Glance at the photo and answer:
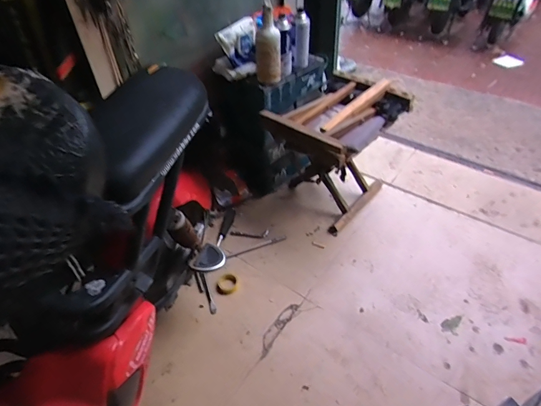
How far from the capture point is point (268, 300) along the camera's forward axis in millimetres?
957

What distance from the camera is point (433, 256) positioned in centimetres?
106.7

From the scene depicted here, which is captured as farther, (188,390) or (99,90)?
(99,90)

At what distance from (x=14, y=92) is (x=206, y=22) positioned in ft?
2.678

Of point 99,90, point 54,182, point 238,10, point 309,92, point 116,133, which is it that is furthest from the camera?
point 309,92

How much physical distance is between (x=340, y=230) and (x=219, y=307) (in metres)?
0.447

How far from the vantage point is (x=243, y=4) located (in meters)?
1.083

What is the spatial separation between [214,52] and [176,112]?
557mm

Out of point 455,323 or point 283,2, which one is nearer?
point 455,323

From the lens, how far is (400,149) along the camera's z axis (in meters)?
1.501

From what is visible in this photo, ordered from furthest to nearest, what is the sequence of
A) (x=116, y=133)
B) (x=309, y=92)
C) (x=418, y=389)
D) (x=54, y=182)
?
(x=309, y=92) > (x=418, y=389) > (x=116, y=133) > (x=54, y=182)

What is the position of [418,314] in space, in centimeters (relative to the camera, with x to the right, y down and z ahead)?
(39.2, 29.5, 92.4)

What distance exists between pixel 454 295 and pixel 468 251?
193 millimetres

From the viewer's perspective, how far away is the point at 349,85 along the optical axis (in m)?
1.150

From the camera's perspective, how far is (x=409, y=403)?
76.3 centimetres

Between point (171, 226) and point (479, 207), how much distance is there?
1.123 meters

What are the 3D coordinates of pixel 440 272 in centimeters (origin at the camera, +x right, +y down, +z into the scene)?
(49.8, 20.2, 102.0)

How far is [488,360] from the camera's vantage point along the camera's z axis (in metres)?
0.842

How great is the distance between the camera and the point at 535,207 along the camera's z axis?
1246mm

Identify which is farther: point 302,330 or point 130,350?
point 302,330

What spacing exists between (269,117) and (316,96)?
0.955 feet

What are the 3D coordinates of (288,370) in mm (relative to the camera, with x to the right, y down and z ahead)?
(43, 389, 822)

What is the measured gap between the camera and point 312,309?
93.6cm
